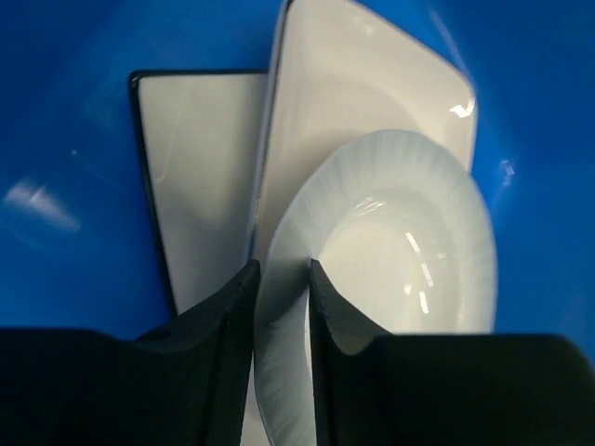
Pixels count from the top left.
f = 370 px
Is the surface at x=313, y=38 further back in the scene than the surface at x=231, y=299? Yes.
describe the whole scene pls The view looks down at a shiny blue surface, likely the inside of a bin, holding white dishware. A round dish sits in front of two flat squarish pieces, one of which has a dark edge. Two black gripper fingers come in from the bottom, at the dish's rim.
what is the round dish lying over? It overlaps a flat white piece with rounded corners.
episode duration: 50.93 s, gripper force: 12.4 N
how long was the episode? The episode lasted 50.93 s.
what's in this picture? A dark gripper is at the rim of a round white dish, with flat white squarish pieces behind it on a glossy blue surface.
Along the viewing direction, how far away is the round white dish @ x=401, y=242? About 20 cm.
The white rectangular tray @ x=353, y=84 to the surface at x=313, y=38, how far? About 3 cm.
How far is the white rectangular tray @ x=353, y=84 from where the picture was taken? About 18 cm.
